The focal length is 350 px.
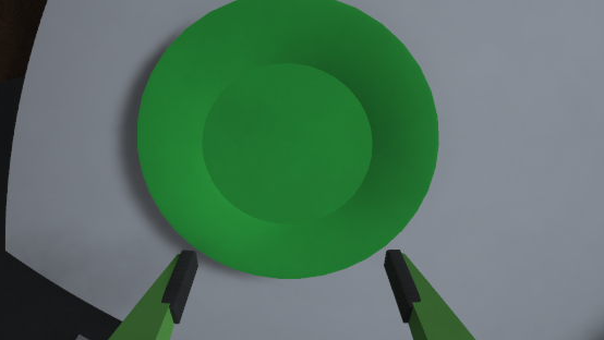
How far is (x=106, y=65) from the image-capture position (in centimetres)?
20.0

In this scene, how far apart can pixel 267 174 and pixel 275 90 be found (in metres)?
0.06

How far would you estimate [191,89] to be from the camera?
199 mm

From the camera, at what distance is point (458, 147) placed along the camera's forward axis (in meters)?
0.23

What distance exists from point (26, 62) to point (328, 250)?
71.4 cm

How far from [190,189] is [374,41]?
0.485 feet

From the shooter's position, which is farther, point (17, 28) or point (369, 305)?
point (17, 28)

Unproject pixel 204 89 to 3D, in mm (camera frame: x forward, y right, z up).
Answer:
(201, -58, 48)

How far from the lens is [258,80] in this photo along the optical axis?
0.668ft

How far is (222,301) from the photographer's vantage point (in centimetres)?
27.7

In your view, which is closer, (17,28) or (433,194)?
(433,194)

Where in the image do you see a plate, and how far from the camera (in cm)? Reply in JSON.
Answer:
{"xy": [288, 135], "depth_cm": 21.7}

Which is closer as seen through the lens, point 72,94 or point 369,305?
point 72,94

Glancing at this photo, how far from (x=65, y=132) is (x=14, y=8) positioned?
18.41 inches

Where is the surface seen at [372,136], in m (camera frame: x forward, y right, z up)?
(0.218, 0.044, 0.021)

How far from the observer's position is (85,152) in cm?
22.3

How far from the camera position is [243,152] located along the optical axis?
22.1cm

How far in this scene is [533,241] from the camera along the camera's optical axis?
0.850 ft
